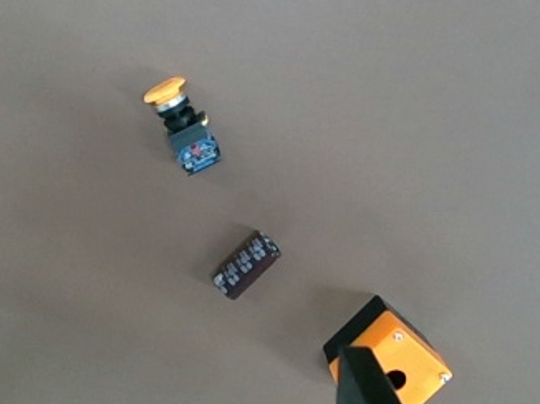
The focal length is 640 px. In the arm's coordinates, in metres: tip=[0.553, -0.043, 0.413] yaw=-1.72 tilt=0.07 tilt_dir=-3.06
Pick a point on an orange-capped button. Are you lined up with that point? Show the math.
Orange-capped button: at (181, 123)
Spot straight below the gripper: (173, 117)
Error right in the image ≈ 0.007 m
Error up in the image ≈ -0.006 m
Image right, in the arm's axes = (cos(yaw), sin(yaw)) = (cos(-1.72), sin(-1.72)) = (-0.149, -0.989)
Image up, in the arm's axes = (-sin(yaw), cos(yaw)) = (0.989, -0.149)
Move = error right × image right + error up × image up = 0.007 × (-0.149, -0.989) + (-0.006) × (0.989, -0.149) = (-0.007, -0.006) m
New position = tip + move = (0.553, -0.043) + (-0.007, -0.006) = (0.546, -0.049) m
Length of the move = √((-0.007)² + (-0.006)²) = 0.009 m
Lined up (within 0.02 m)? 0.009 < 0.02, so yes
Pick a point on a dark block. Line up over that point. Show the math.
Dark block: at (245, 264)
Spot straight below the gripper: (173, 117)
Error right in the image ≈ 0.063 m
Error up in the image ≈ -0.135 m
Image right, in the arm's axes = (cos(yaw), sin(yaw)) = (cos(-1.72), sin(-1.72)) = (-0.149, -0.989)
Image up, in the arm's axes = (-sin(yaw), cos(yaw)) = (0.989, -0.149)
Move = error right × image right + error up × image up = 0.063 × (-0.149, -0.989) + (-0.135) × (0.989, -0.149) = (-0.143, -0.042) m
New position = tip + move = (0.553, -0.043) + (-0.143, -0.042) = (0.410, -0.085) m
Length of the move = √((-0.143)² + (-0.042)²) = 0.149 m
Lined up before the move (within 0.02 m)? 0.149 ≥ 0.02, so no
